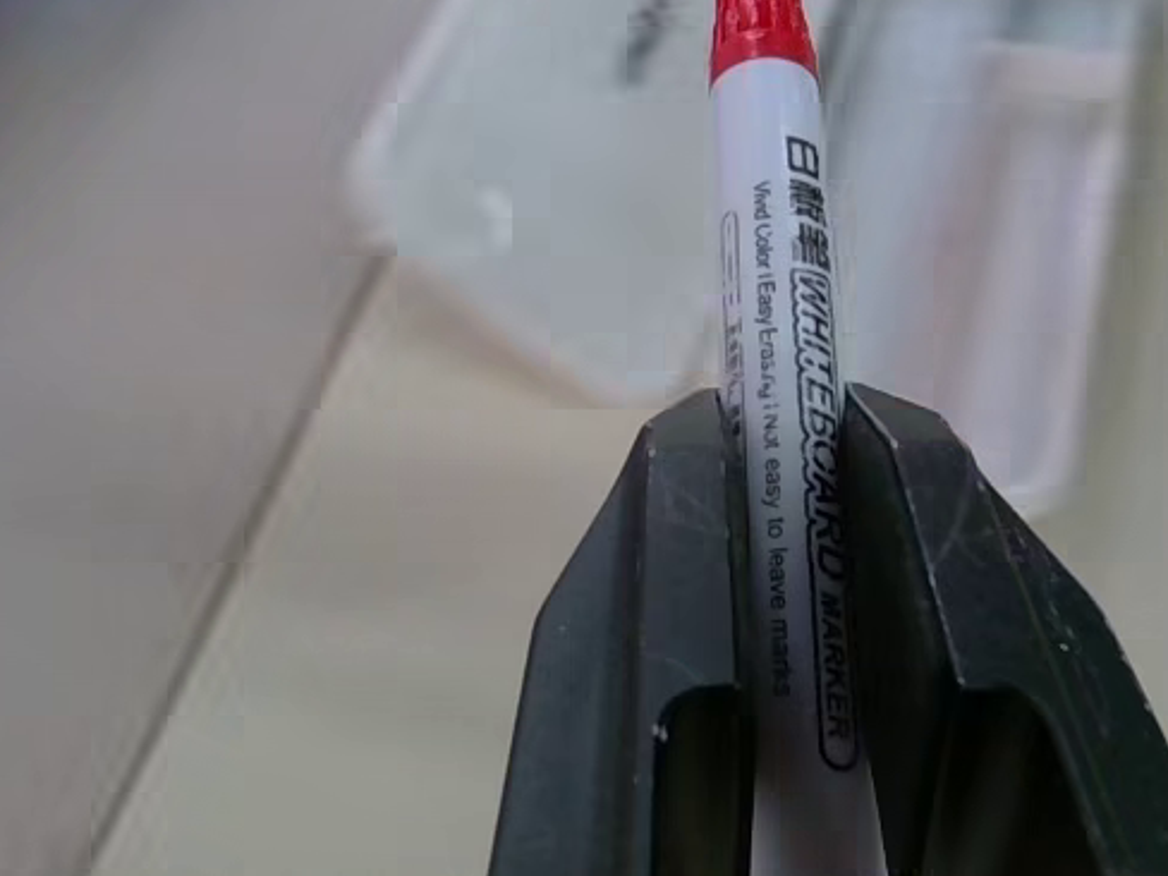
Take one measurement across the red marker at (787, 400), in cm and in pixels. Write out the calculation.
Real size ≈ 1.1 cm
Edges: (726, 404), (841, 398)
Size in pixels = sqrt((841 - 726)^2 + (404 - 398)^2) = 115 px
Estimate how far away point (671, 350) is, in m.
0.231
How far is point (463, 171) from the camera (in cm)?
19.2
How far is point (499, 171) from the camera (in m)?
0.199
